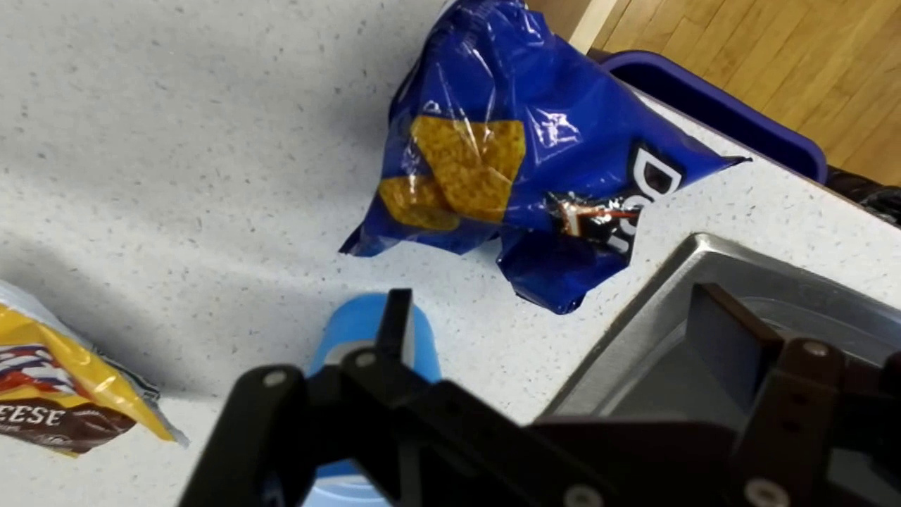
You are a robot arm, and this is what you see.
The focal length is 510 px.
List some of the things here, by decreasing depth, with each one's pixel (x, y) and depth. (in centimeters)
1. dark blue plastic bin: [653, 74], 58.5 cm
2. metal sink: [643, 367], 31.5 cm
3. yellow snack bag: [58, 393], 25.2 cm
4. blue chip bag: [500, 128], 17.3 cm

